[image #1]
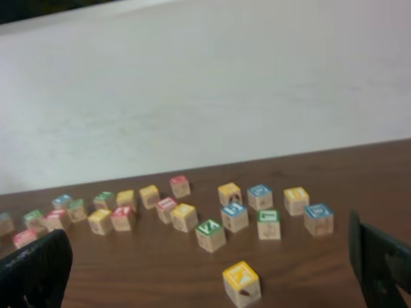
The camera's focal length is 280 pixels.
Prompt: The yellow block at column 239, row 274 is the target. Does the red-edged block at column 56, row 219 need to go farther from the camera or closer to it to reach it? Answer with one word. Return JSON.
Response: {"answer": "closer"}

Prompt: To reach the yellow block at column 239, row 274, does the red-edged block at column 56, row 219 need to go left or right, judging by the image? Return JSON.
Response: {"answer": "right"}

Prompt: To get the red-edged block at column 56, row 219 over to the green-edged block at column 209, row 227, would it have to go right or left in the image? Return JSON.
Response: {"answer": "right"}

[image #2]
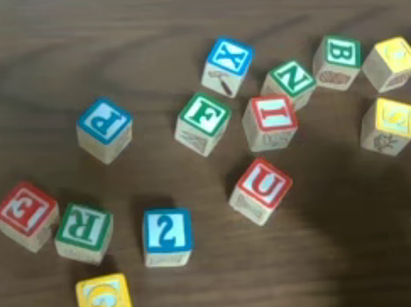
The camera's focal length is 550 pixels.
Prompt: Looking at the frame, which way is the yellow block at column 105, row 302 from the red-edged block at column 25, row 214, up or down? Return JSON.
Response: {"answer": "down"}

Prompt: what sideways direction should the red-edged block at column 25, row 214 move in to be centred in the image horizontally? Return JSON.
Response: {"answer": "right"}

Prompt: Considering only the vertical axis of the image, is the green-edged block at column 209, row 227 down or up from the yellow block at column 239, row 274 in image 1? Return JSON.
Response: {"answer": "up"}

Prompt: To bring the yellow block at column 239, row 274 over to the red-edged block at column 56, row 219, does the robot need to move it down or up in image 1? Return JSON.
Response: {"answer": "up"}

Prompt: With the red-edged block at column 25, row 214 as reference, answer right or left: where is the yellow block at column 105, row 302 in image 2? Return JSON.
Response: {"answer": "right"}

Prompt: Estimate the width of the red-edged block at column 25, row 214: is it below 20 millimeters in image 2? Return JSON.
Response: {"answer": false}

